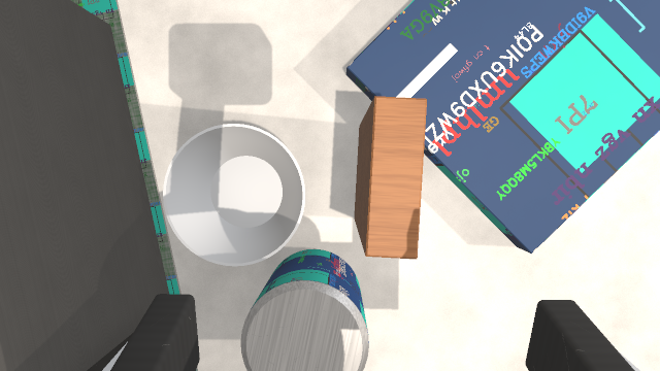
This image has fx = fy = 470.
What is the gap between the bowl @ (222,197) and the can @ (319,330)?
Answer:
About 0.011 meters.
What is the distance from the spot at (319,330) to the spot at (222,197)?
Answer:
About 0.150 meters.
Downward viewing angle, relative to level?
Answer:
About 87°.
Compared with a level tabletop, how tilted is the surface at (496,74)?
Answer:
About 0°.
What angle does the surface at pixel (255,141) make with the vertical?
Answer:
About 24°.
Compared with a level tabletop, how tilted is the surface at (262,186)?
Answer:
About 0°.
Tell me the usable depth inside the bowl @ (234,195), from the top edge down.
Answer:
About 0.044 meters.
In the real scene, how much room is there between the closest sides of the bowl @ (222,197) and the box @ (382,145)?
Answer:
About 0.036 meters.
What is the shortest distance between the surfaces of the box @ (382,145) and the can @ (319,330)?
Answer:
About 0.032 meters.
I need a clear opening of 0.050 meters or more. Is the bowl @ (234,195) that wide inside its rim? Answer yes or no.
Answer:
Yes.
